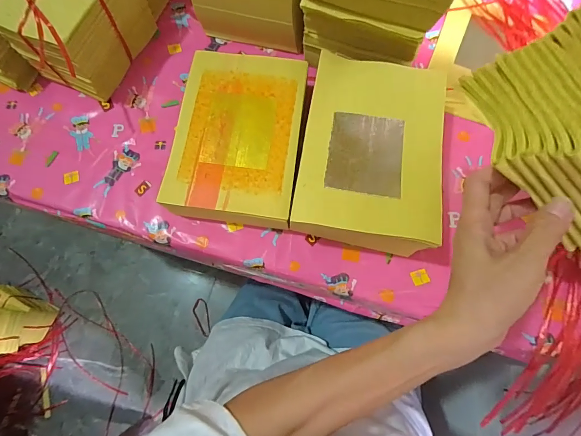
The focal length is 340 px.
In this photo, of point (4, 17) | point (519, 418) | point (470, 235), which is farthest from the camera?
point (519, 418)

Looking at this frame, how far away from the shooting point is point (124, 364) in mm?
1112

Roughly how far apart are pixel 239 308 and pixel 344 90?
0.420 metres

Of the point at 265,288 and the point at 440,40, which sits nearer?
the point at 440,40

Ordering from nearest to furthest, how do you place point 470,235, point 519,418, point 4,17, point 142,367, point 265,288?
point 470,235, point 4,17, point 519,418, point 265,288, point 142,367

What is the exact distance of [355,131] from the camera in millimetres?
419

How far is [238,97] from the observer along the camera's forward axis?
0.452m

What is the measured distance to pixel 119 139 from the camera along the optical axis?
19.10 inches

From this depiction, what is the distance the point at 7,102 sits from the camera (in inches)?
19.35

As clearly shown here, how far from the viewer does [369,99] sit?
1.425 ft

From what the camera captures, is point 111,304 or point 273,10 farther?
point 111,304

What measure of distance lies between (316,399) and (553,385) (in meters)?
0.336

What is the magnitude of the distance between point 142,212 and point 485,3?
63.0 cm

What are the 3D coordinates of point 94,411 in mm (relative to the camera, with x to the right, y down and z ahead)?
(-629, 612, 1103)

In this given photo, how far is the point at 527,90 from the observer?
259 millimetres

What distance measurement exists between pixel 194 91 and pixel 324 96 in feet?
0.580

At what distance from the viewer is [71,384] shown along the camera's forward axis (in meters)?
1.112

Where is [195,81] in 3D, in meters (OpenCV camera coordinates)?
(-0.131, -0.188, 0.451)

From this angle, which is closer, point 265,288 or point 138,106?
point 138,106

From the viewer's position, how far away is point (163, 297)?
116.6 centimetres

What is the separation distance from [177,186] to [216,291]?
2.746 ft

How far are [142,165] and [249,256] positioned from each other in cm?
20.6

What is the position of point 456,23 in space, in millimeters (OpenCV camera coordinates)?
(266, -316, 550)
